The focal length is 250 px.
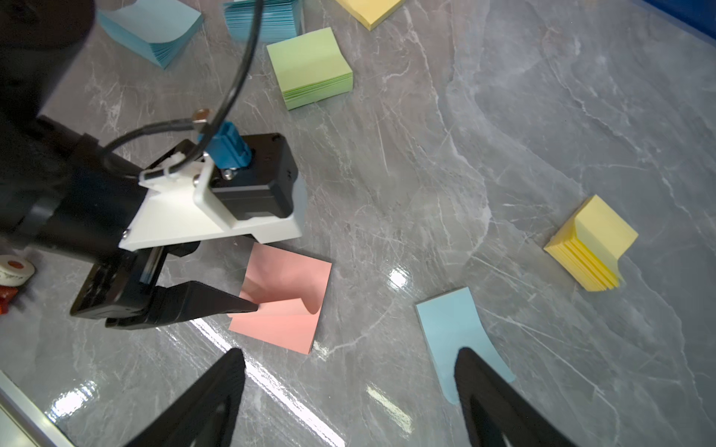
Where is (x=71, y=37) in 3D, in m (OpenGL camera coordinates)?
(-0.084, 0.051, -0.075)

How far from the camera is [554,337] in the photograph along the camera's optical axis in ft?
0.769

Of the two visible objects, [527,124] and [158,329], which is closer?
[158,329]

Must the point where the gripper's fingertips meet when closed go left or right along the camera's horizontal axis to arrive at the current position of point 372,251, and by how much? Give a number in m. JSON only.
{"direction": "right", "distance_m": 0.021}

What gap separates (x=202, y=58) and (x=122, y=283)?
0.268 m

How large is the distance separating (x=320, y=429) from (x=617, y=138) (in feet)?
1.353

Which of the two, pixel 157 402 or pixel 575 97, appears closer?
pixel 157 402

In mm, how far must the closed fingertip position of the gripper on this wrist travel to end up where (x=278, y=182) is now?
72

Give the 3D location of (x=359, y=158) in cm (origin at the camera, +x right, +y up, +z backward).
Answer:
(0.9, 6.0, -26.7)

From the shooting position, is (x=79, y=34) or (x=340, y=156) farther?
(x=340, y=156)

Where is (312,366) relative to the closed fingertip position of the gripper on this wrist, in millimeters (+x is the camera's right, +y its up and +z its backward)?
(-35, -75, -132)

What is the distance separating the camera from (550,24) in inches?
12.01

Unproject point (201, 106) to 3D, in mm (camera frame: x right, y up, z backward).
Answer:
(-164, 115, -277)

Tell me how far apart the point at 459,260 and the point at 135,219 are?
253mm

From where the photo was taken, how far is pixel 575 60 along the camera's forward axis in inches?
11.63

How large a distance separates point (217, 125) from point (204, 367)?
0.736 feet

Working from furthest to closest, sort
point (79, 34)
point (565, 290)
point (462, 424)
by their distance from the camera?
point (565, 290) → point (462, 424) → point (79, 34)

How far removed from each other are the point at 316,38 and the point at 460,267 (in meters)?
0.281

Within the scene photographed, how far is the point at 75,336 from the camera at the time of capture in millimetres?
230

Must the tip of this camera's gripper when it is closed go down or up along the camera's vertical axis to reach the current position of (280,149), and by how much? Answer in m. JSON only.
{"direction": "up", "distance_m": 0.079}

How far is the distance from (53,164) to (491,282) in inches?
12.28

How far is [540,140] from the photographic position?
0.274m

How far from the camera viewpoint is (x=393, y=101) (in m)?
0.282

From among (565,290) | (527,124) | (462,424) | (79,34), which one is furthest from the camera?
(527,124)

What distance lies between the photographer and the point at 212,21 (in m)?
0.300

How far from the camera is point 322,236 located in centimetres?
25.1

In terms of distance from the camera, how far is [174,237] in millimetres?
125
